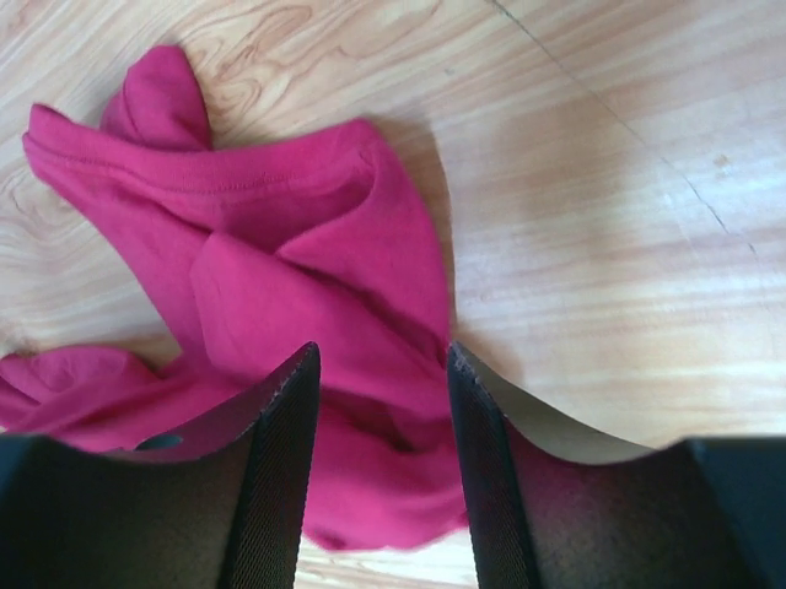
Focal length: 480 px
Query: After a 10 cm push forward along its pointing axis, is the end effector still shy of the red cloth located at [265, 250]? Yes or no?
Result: no
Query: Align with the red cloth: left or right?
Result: left
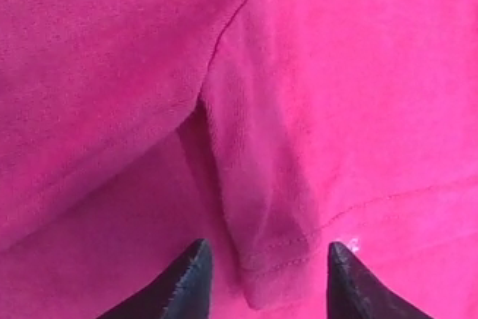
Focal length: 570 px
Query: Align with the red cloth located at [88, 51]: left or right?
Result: left
